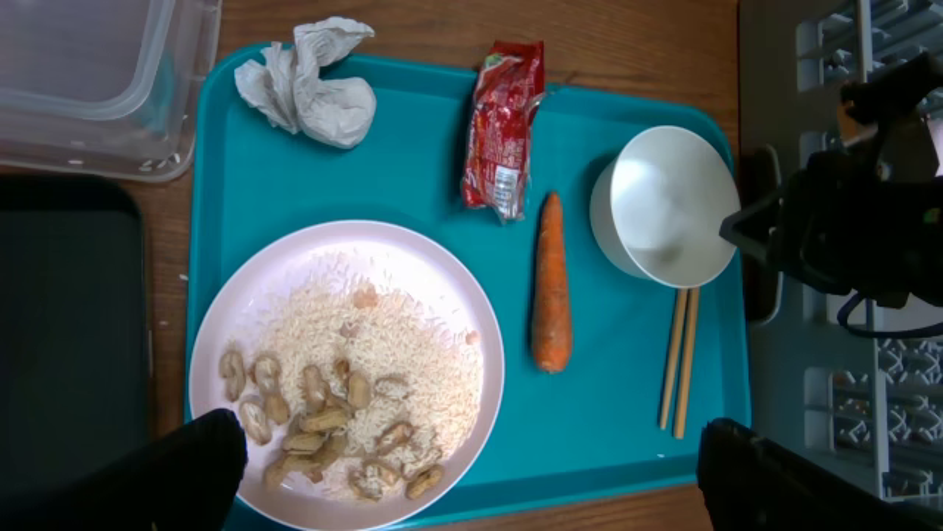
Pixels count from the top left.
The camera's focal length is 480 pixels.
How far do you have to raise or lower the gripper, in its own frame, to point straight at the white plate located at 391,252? The up/down offset of the white plate located at 391,252 from the tool axis, in the gripper's own frame, is 5.6 cm down.
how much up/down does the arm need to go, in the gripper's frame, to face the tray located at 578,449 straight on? Estimate: 20.6 cm down.
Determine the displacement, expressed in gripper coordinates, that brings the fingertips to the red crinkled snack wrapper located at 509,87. Go 2.6 cm right, 3.7 cm up and 28.8 cm forward.
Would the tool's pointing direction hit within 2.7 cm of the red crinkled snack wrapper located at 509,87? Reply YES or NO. NO
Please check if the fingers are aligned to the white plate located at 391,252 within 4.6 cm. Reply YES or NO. NO
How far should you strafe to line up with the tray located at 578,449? Probably 7.9 cm right.
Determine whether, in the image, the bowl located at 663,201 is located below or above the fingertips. In the image, the bowl located at 663,201 is above the fingertips.
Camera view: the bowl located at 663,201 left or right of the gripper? Pretty sure it's right.
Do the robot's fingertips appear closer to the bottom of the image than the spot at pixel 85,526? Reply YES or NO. NO.
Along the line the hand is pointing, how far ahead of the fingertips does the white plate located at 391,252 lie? 21.2 cm.
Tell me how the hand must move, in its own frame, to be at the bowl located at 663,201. Using the gripper's own axes, the move from the fingertips to the bowl located at 663,201 is 15.3 cm right, 4.9 cm down and 29.7 cm forward.
